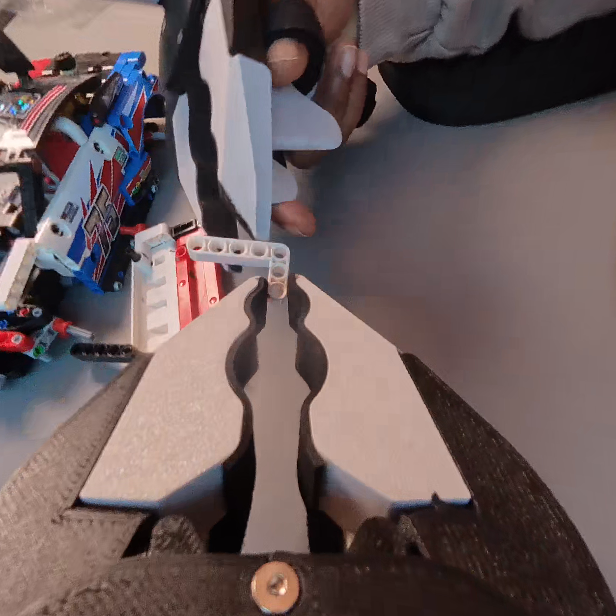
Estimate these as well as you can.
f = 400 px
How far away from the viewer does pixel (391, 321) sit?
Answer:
About 205 millimeters.
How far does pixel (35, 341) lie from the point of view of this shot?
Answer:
Roughly 190 millimeters.
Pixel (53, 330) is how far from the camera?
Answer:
Its depth is about 198 millimeters.
